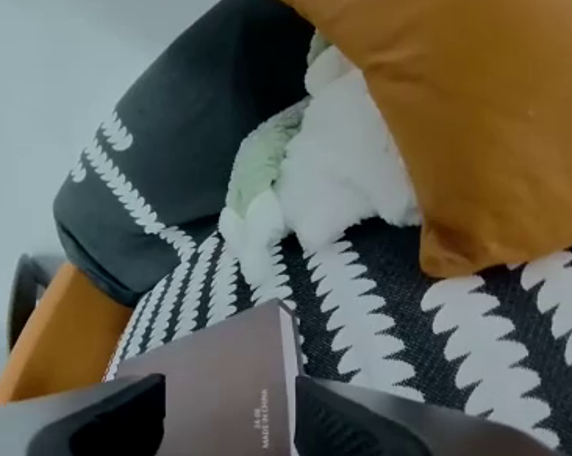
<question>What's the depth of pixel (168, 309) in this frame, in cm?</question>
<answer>33.4</answer>
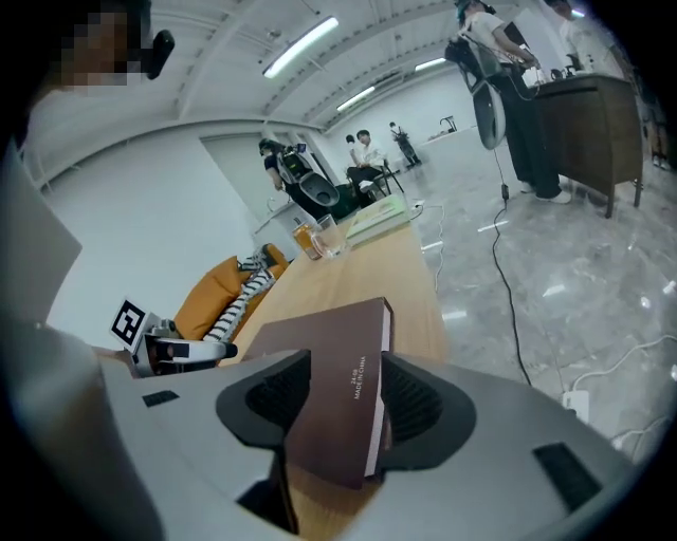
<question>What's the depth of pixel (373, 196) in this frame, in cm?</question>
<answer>284.1</answer>
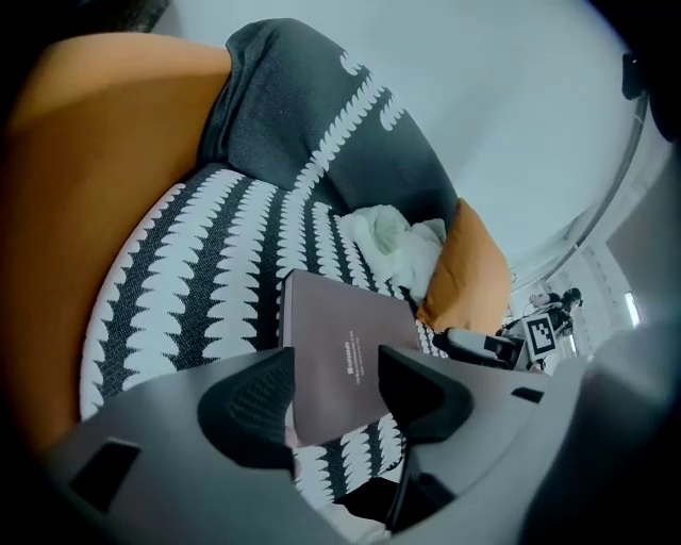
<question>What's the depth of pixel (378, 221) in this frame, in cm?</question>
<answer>39.1</answer>
